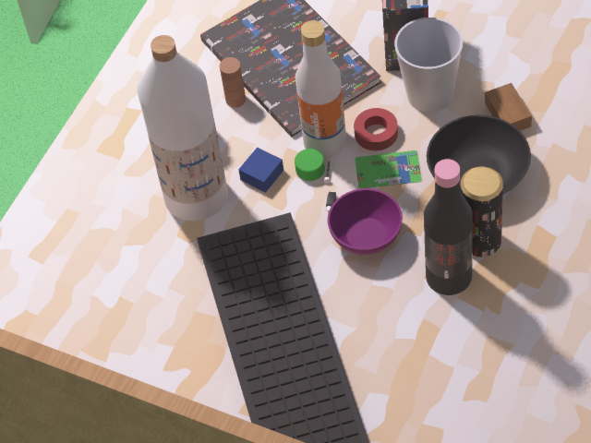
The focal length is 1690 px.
How wide is the bottle at (448,233) from the gripper's point of view? Answer: ~0.2 ft
Planning a pinch grasp on the bowl at (365,221): how wide is it? Answer: ~0.3 ft
What's the 3D distance the card at (388,169) to the bowl at (365,221)? Answer: ~0.3 ft
how far the cylinder at (233,82) from the bottle at (448,233) Answer: ~1.4 ft
Tell me the actual length of the card at (388,169). Answer: ~0.3 ft
